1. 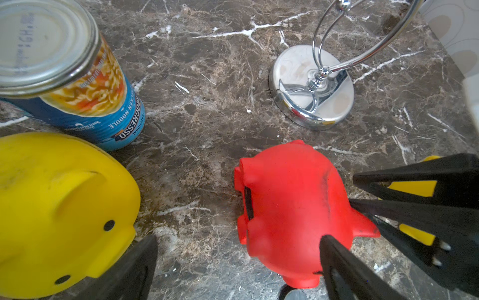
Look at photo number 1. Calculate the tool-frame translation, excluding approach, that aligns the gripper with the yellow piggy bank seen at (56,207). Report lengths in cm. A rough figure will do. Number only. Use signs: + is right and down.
(-10, -2)

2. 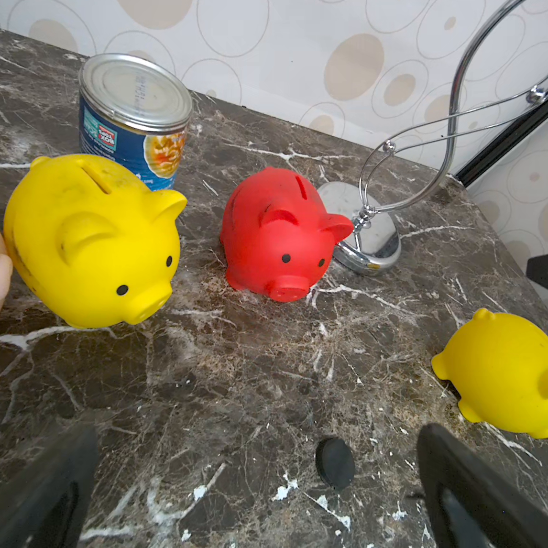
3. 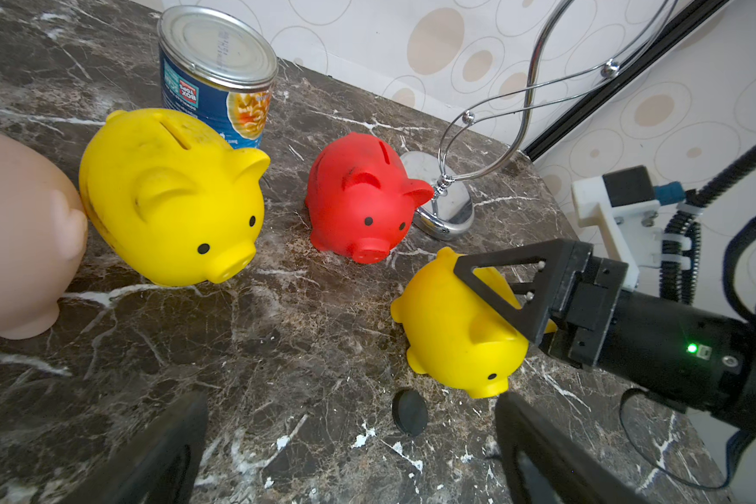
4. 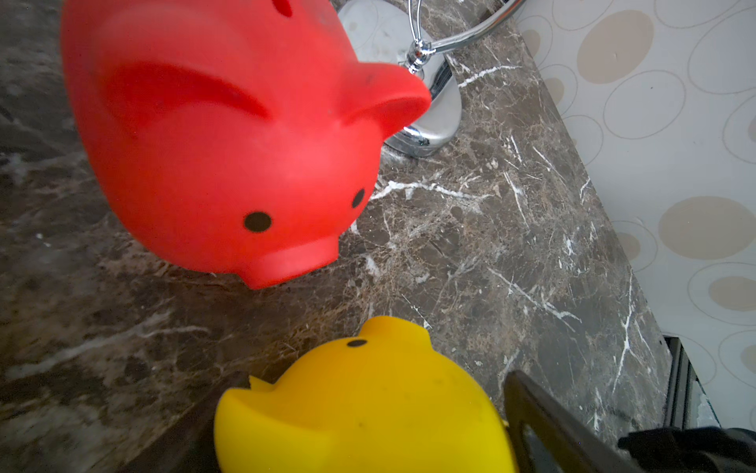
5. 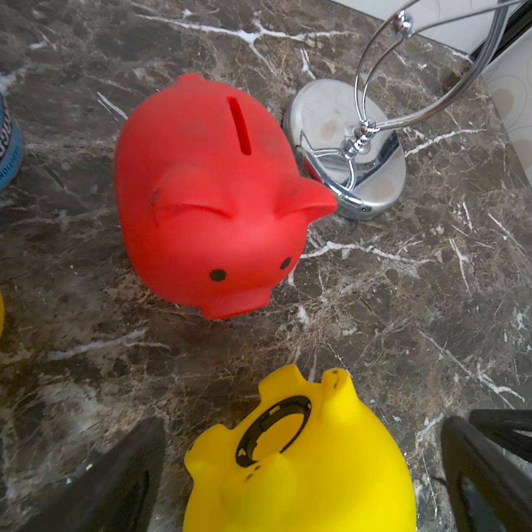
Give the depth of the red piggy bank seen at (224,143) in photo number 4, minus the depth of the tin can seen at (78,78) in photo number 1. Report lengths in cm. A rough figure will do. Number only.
-5

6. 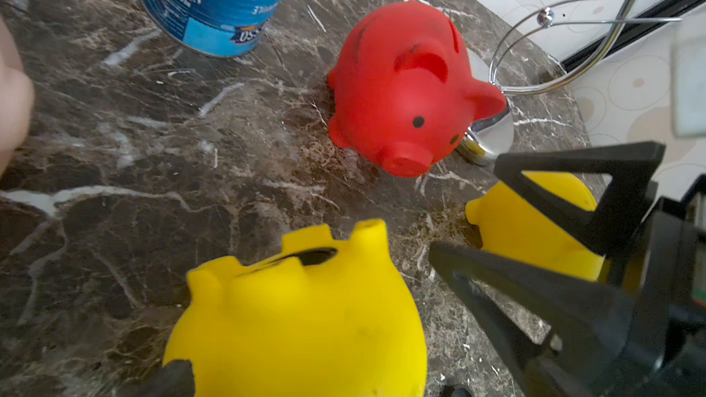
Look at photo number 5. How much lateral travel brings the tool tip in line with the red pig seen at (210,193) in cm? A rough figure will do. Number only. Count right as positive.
-3

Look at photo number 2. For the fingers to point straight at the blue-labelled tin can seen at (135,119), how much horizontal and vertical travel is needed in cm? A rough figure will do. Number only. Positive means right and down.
(-8, -7)

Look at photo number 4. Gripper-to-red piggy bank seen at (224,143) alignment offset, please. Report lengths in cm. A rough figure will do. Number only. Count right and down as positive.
(-4, -8)

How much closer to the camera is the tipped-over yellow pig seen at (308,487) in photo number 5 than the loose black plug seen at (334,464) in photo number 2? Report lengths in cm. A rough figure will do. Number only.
15

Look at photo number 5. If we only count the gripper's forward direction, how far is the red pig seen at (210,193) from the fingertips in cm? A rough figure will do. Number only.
5

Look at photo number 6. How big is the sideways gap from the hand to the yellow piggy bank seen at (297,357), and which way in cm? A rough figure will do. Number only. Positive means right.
-2

